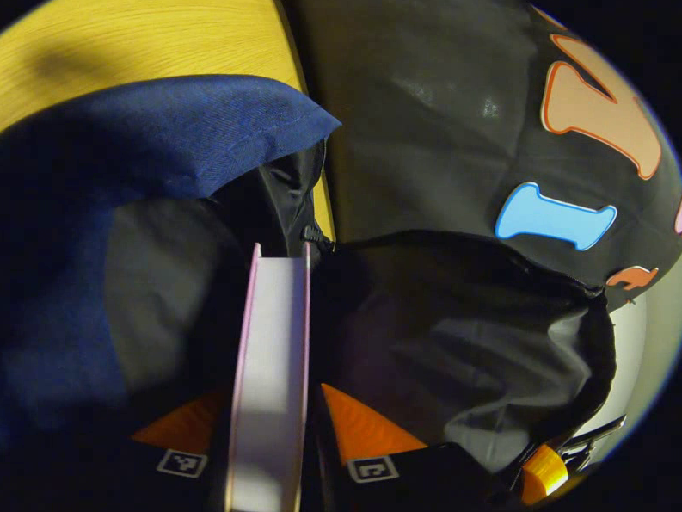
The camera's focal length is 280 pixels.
<question>How far is pixel (186, 453) from me, looking through this camera? [cm] Round it. Digits only.</question>
<answer>5</answer>
<question>Assess if pixel (387, 433) is at a larger distance from the camera than pixel (479, 297).</question>
<answer>No</answer>
<question>Depth to pixel (449, 114), please. [cm] Round it. Digits only.</question>
<answer>17</answer>
<question>Is pixel (433, 303) nearer to the camera than pixel (294, 354), or the other way round?</question>
<answer>pixel (294, 354)</answer>
<question>Please estimate how far pixel (490, 287) lies from pixel (186, 453). [cm] Round it. Digits only.</question>
<answer>19</answer>
<question>Could you estimate how far pixel (490, 287) is from the camera? [cm] Round it. Digits only.</question>
<answer>16</answer>
<question>What's the distance between pixel (433, 303) and pixel (387, 433)? [cm] Round it. Digits only.</question>
<answer>11</answer>
